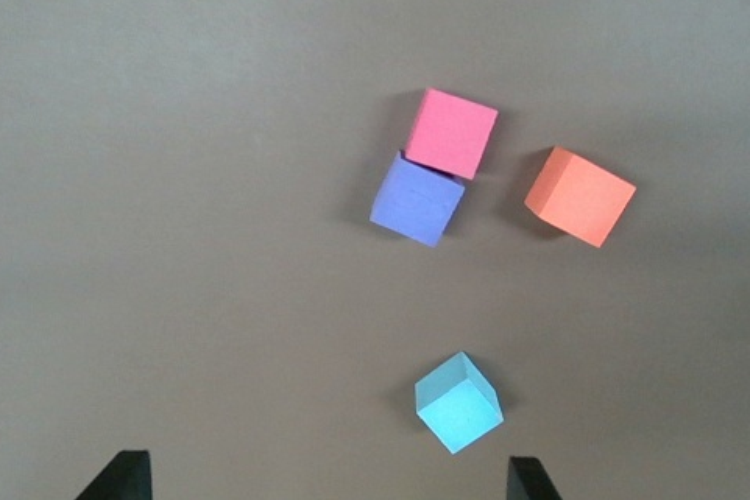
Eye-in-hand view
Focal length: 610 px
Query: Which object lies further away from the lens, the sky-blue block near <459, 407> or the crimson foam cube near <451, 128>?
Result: the sky-blue block
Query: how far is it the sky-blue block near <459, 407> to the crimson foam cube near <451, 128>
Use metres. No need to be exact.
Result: 0.26 metres
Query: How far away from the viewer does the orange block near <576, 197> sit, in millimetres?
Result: 509 millimetres
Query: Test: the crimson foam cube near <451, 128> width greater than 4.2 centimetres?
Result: yes
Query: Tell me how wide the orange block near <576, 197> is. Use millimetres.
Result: 77 millimetres
